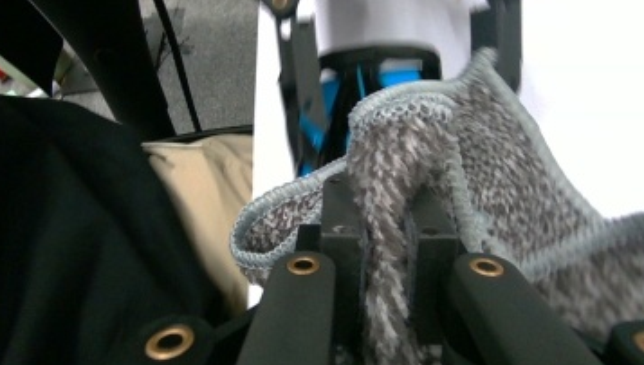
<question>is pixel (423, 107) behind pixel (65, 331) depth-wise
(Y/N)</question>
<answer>N</answer>
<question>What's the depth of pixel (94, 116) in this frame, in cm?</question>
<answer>30.8 centimetres</answer>
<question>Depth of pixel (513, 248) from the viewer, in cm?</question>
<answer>10.2 centimetres</answer>
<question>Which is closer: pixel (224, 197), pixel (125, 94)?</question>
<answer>pixel (224, 197)</answer>
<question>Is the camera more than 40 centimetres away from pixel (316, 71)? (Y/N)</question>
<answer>N</answer>
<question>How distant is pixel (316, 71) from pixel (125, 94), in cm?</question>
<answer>35.7 centimetres</answer>
